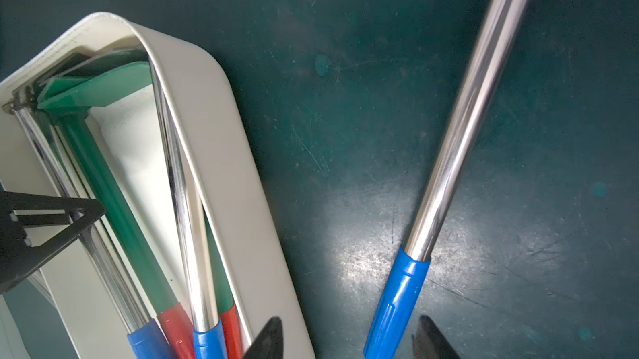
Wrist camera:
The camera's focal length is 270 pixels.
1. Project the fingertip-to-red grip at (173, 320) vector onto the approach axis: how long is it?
0.145m
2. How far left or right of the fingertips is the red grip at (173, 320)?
Left by 0.191m
